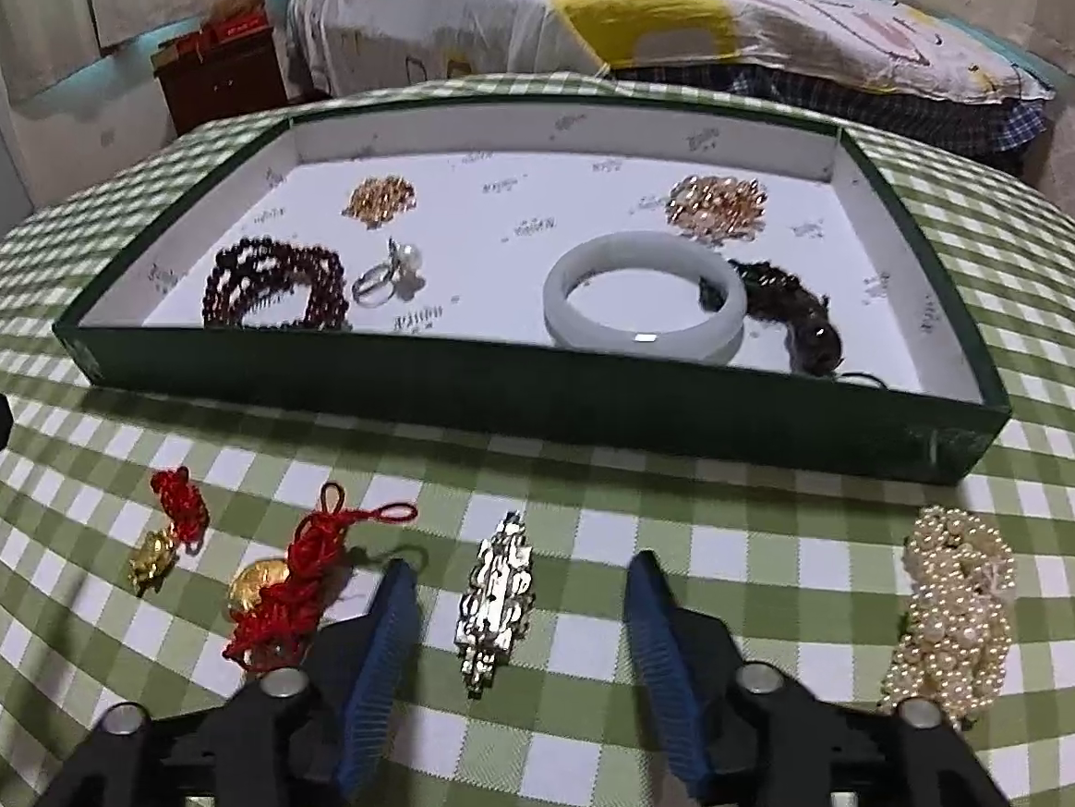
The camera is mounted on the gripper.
Question: What's the actual width across the silver brooch at (495, 599)?
Answer: 0.6 inches

Question: Now find how far the pearls at (950, 614) is from the silver brooch at (495, 599).
Answer: 4.3 inches

Question: Depth estimate for the pearls at (950, 614), please.
Answer: 3.8 inches

